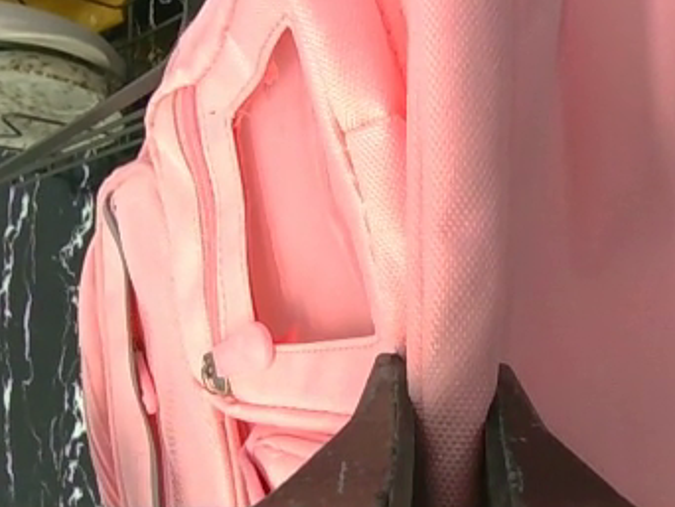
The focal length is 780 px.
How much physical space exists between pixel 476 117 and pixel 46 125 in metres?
0.418

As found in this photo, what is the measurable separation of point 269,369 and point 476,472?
12.4 cm

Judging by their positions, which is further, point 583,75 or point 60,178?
point 60,178

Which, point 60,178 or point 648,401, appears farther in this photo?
point 60,178

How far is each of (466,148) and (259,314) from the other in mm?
128

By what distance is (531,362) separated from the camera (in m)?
0.145

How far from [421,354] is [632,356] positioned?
7.0cm

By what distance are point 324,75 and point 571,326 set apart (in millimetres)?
70

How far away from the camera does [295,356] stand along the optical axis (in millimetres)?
220

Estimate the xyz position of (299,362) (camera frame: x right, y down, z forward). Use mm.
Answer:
(-10, 30, 218)

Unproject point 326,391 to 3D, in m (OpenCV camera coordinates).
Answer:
(-0.002, 0.036, 0.206)

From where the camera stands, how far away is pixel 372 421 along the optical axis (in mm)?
109

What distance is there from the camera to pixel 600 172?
0.540 ft

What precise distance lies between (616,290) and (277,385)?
0.102 meters

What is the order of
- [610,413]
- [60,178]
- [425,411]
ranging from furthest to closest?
[60,178] → [610,413] → [425,411]

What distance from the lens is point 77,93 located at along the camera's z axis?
17.62 inches

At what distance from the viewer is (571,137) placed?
6.32 inches

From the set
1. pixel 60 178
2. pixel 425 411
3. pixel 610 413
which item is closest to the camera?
pixel 425 411

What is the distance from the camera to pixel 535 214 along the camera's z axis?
14.7cm

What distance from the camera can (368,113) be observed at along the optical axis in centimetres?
14.6

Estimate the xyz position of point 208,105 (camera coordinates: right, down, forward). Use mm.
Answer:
(-38, -44, 240)

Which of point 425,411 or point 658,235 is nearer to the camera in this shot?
point 425,411

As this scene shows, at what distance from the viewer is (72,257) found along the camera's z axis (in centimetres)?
59.7
